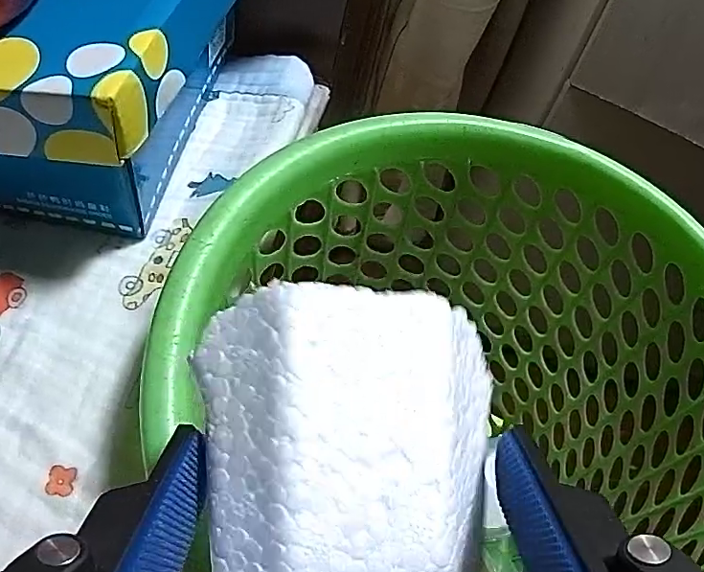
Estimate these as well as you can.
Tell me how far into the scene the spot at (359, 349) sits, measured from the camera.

About 4.3 in.

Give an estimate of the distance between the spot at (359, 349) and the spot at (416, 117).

About 6.7 in.

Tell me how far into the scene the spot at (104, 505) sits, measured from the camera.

About 3.5 in.

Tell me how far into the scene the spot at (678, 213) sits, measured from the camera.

About 10.1 in.

